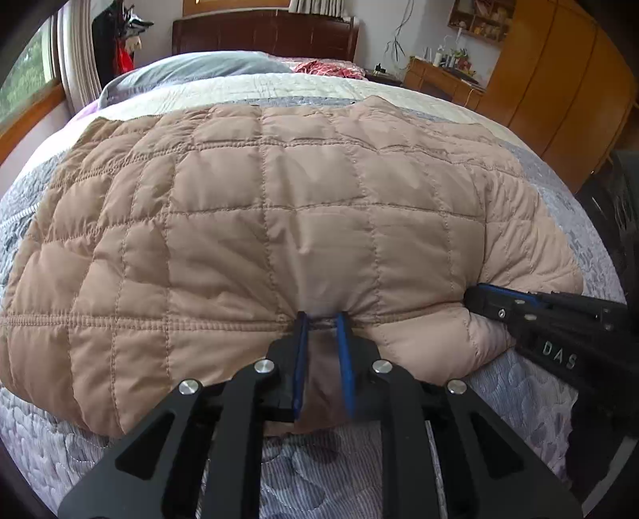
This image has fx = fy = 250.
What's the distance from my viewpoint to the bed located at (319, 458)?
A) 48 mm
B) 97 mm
B)
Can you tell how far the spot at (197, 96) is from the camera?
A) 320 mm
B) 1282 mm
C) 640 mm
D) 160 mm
A)
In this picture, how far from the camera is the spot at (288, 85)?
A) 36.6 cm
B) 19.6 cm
A)
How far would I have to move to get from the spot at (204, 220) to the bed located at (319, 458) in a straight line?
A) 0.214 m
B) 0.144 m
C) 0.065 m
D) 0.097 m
B)
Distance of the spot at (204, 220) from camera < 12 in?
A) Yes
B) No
A)
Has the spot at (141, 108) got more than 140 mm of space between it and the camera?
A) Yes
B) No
A)
